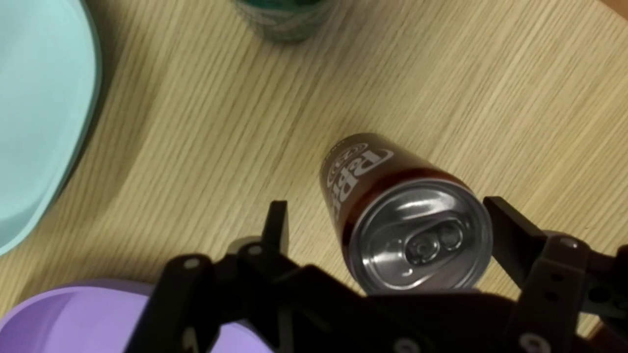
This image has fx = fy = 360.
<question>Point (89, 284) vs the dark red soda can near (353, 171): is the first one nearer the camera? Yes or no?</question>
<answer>No.</answer>
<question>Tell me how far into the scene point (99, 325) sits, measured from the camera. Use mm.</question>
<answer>I'd estimate 249 millimetres.</answer>
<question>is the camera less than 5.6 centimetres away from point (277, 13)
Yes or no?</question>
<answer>No.</answer>
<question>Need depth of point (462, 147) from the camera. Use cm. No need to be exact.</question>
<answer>Approximately 24 centimetres.</answer>
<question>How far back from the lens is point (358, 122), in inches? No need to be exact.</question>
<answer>That's 9 inches.</answer>
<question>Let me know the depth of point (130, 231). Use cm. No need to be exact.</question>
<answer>It's 24 centimetres away.</answer>
